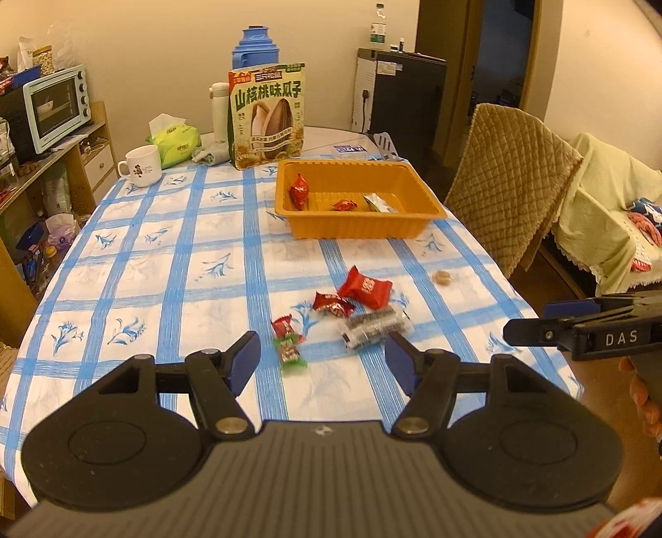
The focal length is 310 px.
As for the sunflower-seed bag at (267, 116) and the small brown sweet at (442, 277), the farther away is the sunflower-seed bag.
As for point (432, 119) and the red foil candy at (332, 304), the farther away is point (432, 119).
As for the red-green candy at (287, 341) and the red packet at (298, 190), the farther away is the red packet.
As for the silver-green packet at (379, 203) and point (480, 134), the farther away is point (480, 134).
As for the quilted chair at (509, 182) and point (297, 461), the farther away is the quilted chair at (509, 182).
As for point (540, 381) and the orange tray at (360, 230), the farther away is the orange tray at (360, 230).
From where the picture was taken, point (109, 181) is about one thousand two hundred seventeen millimetres away.
